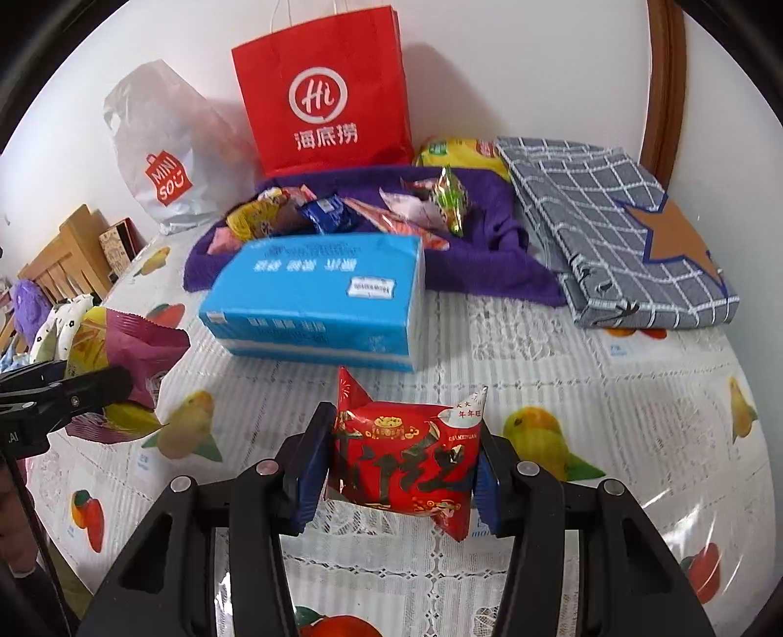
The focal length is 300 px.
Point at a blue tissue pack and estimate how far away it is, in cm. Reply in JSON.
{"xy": [338, 299], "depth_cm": 17.1}
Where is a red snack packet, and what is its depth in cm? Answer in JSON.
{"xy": [401, 456], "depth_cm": 8.4}
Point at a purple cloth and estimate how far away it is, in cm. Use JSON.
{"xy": [490, 261], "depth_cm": 22.1}
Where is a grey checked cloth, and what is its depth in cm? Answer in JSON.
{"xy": [572, 188], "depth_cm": 31.4}
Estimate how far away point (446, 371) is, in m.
0.20
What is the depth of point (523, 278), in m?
0.22
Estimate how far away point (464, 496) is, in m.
0.08
